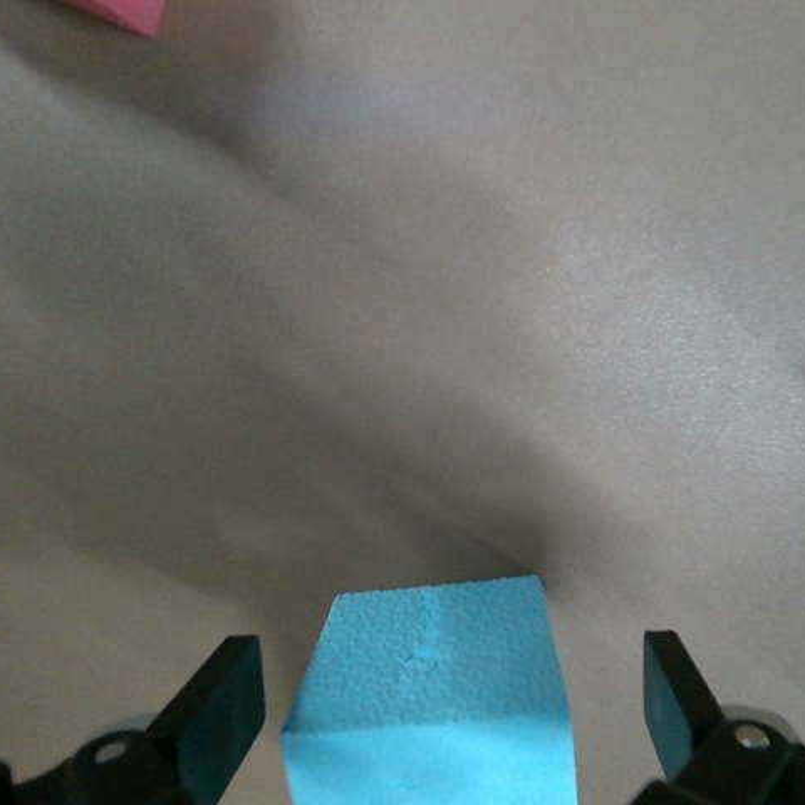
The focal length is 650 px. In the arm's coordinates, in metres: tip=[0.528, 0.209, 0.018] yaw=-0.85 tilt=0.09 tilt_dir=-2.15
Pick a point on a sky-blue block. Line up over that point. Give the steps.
Sky-blue block: at (426, 693)
Where the gripper would land: (454, 641)
Gap right in the picture ~ -0.005 m
Gap up in the picture ~ 0.005 m (measured in the arm's xy plane; from this camera angle, the point appears below the landing spot)
Picture right, in the arm's axes = (cos(yaw), sin(yaw)) = (cos(-0.85), sin(-0.85)) = (0.660, -0.751)
Picture up, in the arm's axes = (-sin(yaw), cos(yaw)) = (0.751, 0.660)
Move = gap right * picture right + gap up * picture up = -0.005 * (0.660, -0.751) + 0.005 * (0.751, 0.660) = (0.000, 0.007) m
New position = tip + move = (0.528, 0.209) + (0.000, 0.007) = (0.528, 0.216) m
Length of the move = sqrt(0.000**2 + 0.007**2) = 0.007 m
Lined up to begin with (within 0.02 m)? 0.007 < 0.02, so yes
